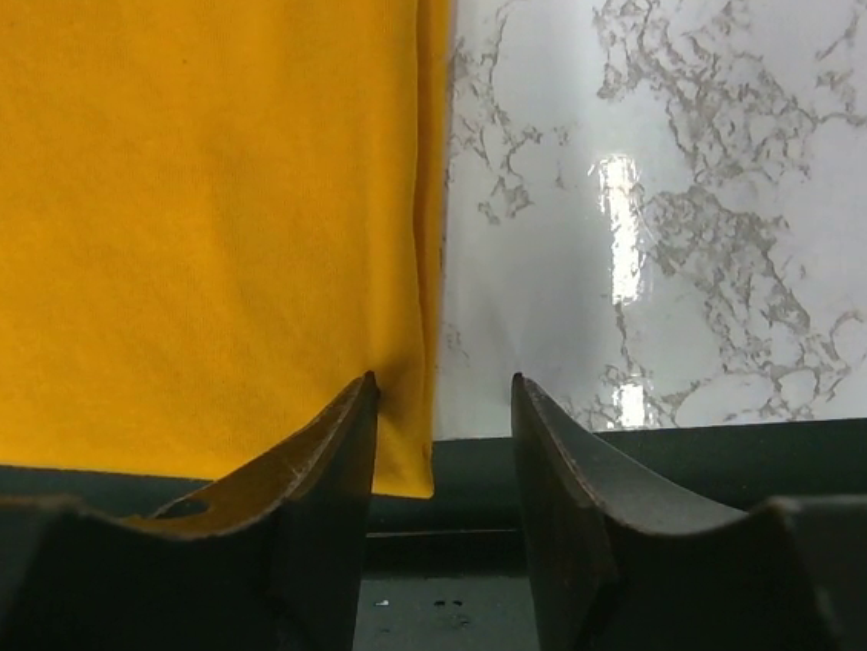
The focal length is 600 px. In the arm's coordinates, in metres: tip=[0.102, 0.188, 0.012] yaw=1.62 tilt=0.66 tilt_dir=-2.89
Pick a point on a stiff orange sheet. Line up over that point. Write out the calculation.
Stiff orange sheet: at (203, 117)
Spot straight below the gripper: (447, 382)
Gap right in the image ~ -0.056 m
Gap up in the image ~ 0.066 m
Image right, in the arm's axes = (cos(yaw), sin(yaw)) = (cos(1.62), sin(1.62)) = (-0.049, 0.999)
Image up, in the arm's axes = (-sin(yaw), cos(yaw)) = (-0.999, -0.049)
Move = gap right * image right + gap up * image up = -0.056 * (-0.049, 0.999) + 0.066 * (-0.999, -0.049) = (-0.063, -0.059) m
Goal = tip + move = (0.102, 0.188) + (-0.063, -0.059) = (0.039, 0.129) m
Distance to move = sqrt((-0.063)**2 + (-0.059)**2) = 0.086 m
Already lined up (within 0.02 m)? 0.086 >= 0.02, so no
